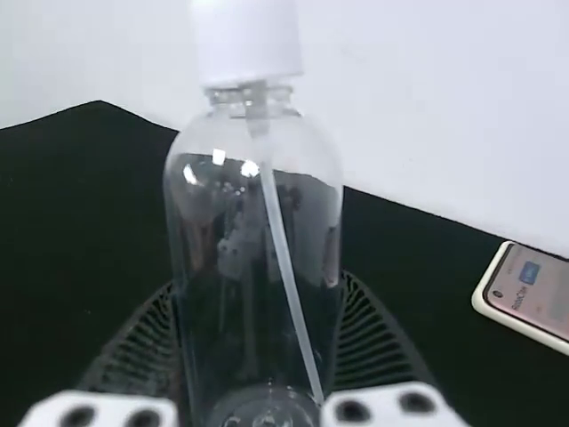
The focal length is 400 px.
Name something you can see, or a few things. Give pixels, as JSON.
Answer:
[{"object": "topped bottle", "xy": [254, 205]}]

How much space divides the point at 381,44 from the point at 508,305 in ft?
0.667

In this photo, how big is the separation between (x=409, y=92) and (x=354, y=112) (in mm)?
47

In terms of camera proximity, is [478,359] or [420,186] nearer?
[478,359]

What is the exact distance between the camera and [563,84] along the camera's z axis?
266 mm

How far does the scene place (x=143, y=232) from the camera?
0.844ft

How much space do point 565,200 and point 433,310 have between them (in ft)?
0.501

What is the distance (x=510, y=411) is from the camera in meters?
0.177

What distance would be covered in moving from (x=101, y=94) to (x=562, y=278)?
48.4cm

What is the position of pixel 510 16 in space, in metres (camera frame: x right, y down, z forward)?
(0.149, -0.124, 0.260)

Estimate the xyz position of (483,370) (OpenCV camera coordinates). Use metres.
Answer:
(0.099, 0.078, 0.196)

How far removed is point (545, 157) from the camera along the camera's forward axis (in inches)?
11.33

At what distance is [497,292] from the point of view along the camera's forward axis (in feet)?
0.770

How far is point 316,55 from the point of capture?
0.338 m

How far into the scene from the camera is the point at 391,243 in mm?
275

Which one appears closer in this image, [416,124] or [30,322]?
[30,322]

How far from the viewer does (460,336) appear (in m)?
0.212

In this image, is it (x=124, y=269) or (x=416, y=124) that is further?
(x=416, y=124)
